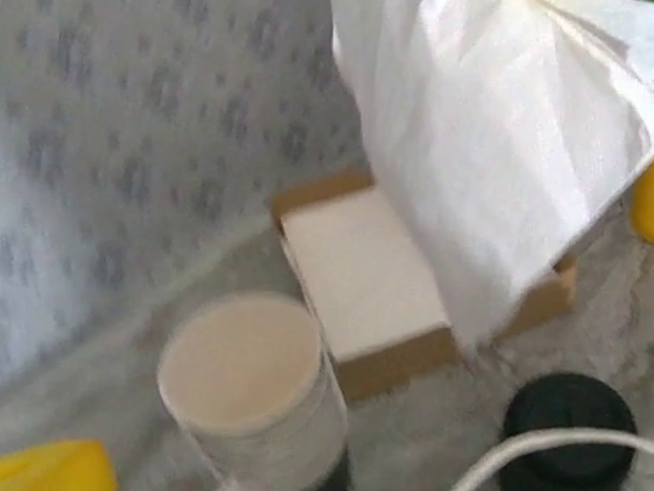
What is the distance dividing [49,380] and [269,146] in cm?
30.6

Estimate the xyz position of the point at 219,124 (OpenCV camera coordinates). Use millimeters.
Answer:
(-103, -119, 682)

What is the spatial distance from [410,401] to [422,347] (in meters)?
0.047

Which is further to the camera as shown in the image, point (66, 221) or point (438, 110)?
point (66, 221)

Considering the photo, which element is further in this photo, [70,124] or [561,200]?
[70,124]

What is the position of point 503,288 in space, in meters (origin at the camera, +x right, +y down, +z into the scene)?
(0.063, 0.015, 0.236)

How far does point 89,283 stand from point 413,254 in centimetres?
30.1

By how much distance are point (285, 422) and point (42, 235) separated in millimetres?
349

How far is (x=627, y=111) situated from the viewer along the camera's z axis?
0.195m

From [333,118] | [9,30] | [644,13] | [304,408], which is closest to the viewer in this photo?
[644,13]

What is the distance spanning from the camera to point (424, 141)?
0.768 ft

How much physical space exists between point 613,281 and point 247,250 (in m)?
0.356

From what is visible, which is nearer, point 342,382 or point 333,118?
point 342,382

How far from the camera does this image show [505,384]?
20.94 inches

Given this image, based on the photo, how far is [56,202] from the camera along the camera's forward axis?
60.6cm

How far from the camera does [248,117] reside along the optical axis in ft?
2.304

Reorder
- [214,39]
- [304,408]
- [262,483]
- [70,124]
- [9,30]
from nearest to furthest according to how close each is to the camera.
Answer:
[304,408]
[262,483]
[9,30]
[70,124]
[214,39]

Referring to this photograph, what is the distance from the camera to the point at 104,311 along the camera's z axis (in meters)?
0.680

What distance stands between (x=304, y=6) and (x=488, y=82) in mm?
519

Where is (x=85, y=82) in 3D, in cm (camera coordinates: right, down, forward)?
(-19.4, -13.3, 57.7)

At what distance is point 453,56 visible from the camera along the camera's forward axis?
214mm

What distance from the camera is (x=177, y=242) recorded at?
27.93 inches

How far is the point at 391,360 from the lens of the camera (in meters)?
0.524
